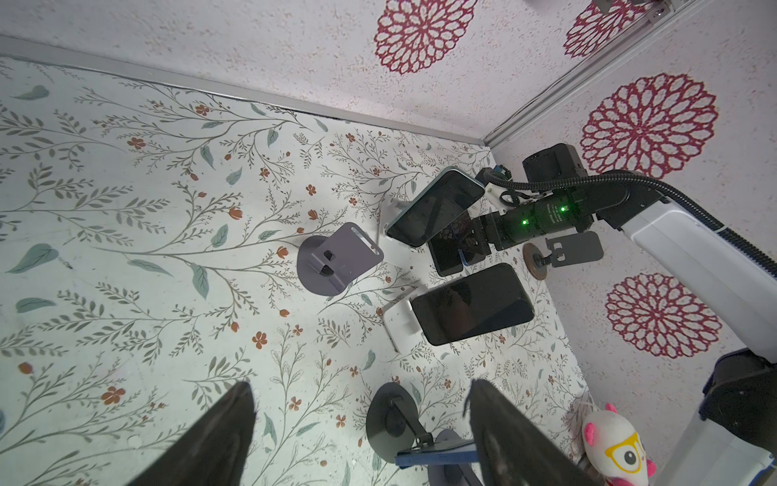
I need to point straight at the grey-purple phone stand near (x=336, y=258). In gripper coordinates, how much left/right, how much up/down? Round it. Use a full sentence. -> The alignment correction needed for the grey-purple phone stand near (x=336, y=258) in the gripper's own frame is 3cm left and 8cm down.
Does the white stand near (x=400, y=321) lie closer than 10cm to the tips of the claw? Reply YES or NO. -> NO.
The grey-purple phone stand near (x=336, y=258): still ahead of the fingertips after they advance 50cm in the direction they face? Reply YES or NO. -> NO.
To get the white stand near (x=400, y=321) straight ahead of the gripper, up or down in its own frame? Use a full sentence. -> For pointing at the white stand near (x=400, y=321), the required vertical shift in the gripper's own frame is down.
